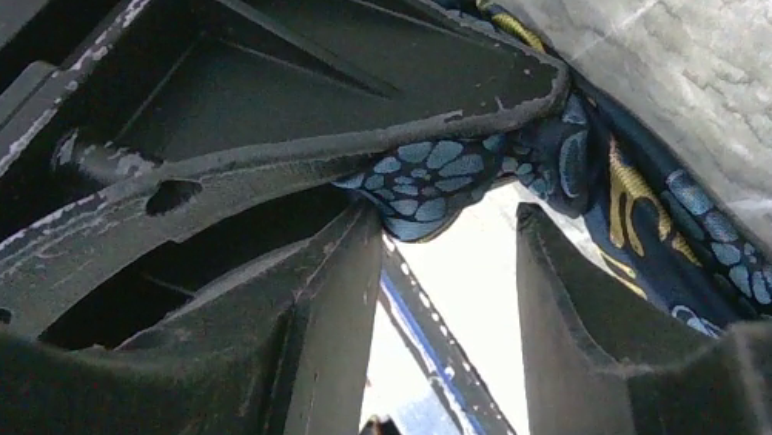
> From the jaws, how far left or right is the fabric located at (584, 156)?
Right: 2.9 centimetres.
> How far must I push the gripper forward so the fingertips line up with the fabric?
0.5 centimetres.
